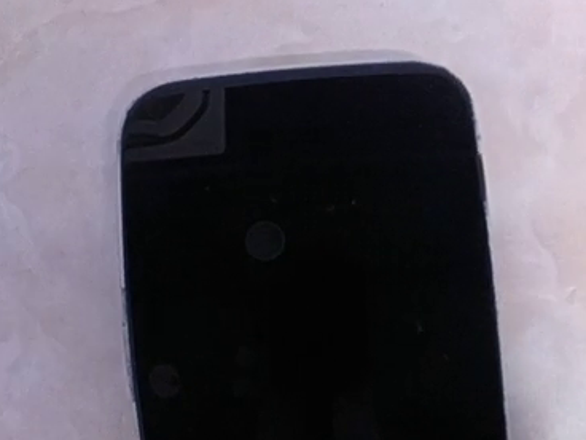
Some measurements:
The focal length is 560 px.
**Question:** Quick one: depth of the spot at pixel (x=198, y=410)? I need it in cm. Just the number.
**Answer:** 10.7

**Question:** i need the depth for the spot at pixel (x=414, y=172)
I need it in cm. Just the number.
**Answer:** 11.0

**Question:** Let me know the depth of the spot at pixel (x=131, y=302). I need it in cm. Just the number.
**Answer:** 11.0

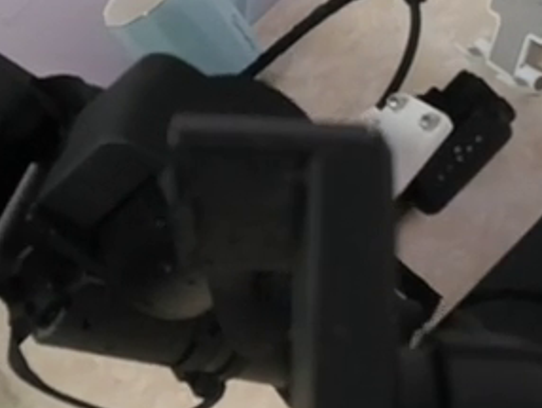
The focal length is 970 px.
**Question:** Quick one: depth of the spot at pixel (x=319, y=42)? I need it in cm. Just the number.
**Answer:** 71.6

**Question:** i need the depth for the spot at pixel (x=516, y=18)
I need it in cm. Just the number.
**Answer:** 54.9

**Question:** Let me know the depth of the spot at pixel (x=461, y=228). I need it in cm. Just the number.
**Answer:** 50.7

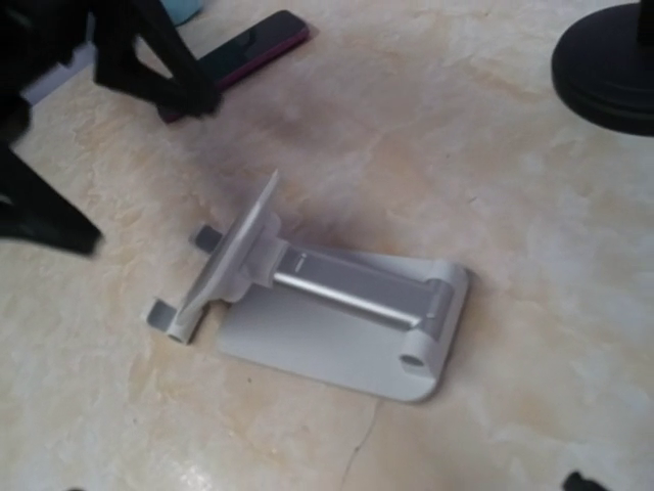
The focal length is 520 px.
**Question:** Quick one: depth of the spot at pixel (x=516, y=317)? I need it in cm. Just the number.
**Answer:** 20.5

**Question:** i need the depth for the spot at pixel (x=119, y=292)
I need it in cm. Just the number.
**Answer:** 30.8

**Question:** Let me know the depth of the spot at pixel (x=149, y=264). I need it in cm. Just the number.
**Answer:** 31.4

